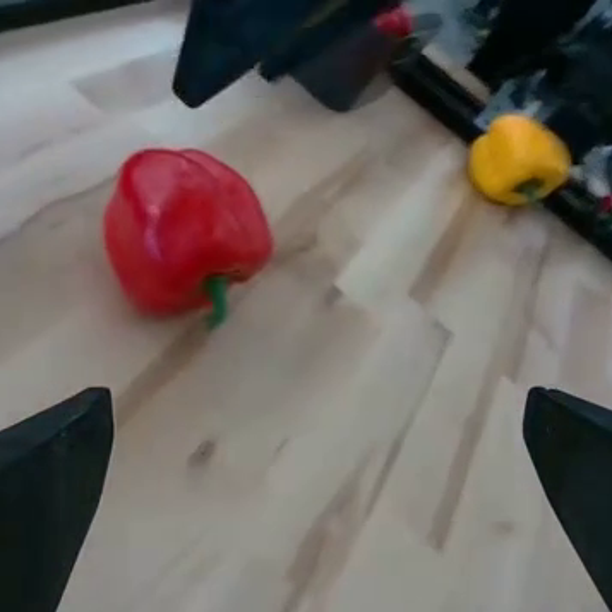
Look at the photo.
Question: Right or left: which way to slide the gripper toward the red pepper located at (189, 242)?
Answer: I'd say left.

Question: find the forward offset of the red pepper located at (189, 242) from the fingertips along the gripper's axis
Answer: It's 5.7in.

